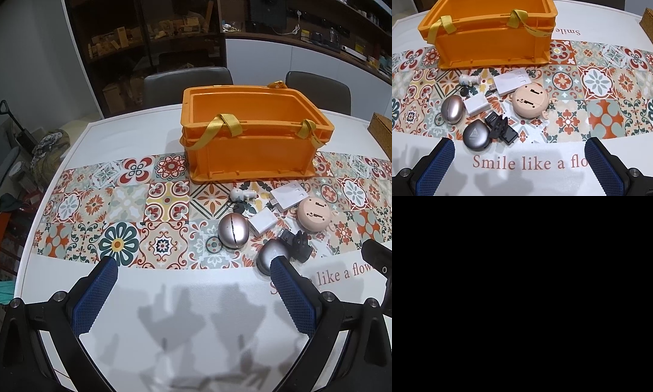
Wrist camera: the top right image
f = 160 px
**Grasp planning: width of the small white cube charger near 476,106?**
Probably around 0.05m.

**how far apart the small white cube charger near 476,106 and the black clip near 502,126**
The distance is about 0.07m.

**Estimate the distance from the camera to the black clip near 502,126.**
It's about 0.27m away.

